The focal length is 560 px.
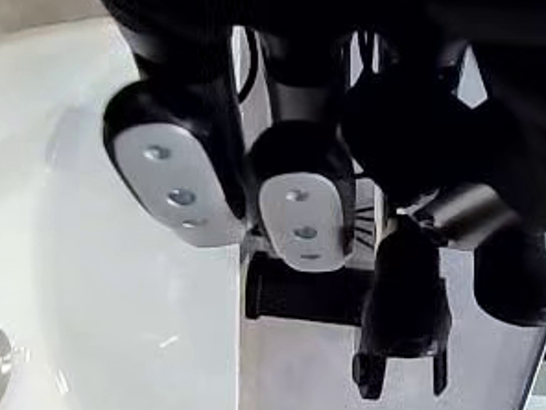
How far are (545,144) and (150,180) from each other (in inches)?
2.94

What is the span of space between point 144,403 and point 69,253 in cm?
13.9

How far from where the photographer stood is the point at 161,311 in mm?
428

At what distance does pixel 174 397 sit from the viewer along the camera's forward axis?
459 millimetres

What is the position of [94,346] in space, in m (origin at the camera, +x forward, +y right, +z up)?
(0.425, -0.125, -0.104)

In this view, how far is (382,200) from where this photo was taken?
0.391 feet

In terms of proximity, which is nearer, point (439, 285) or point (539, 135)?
point (539, 135)

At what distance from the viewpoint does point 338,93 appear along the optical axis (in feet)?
0.321

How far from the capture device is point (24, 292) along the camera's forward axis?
388 mm

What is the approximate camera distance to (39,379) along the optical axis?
0.406 m

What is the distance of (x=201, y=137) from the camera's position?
102 millimetres

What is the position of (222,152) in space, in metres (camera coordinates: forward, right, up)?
(0.106, -0.008, 0.009)

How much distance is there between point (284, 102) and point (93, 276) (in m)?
0.339

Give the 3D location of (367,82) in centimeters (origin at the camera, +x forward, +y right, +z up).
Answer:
(9.4, 1.6, 2.0)

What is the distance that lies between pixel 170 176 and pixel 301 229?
26mm

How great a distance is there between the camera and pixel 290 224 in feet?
0.363

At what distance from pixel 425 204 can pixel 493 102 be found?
2.2cm

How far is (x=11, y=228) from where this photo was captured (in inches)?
14.49

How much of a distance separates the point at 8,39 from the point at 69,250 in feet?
0.519
